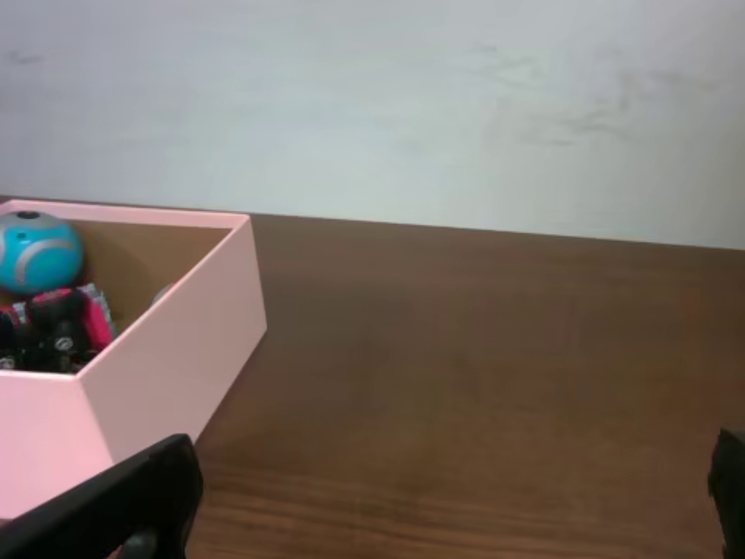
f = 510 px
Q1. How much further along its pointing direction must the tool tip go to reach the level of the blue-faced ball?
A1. Counting only the direction the gripper points, the blue-faced ball is ahead of the jaw tips by 24.4cm.

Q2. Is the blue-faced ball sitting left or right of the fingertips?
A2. The side of the gripper that the blue-faced ball is on is the left.

